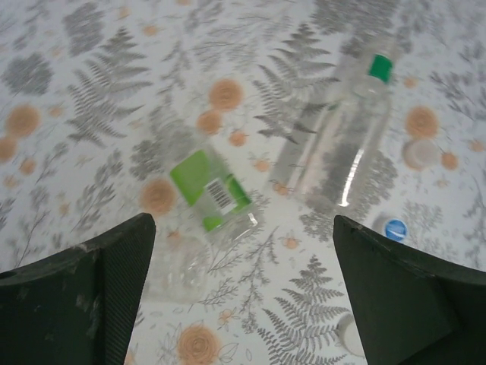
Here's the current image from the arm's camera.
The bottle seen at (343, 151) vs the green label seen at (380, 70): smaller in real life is the green label.
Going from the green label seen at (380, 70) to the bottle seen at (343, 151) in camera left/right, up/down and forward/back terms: 28 millimeters to the left, 83 millimeters down and 36 millimeters forward.
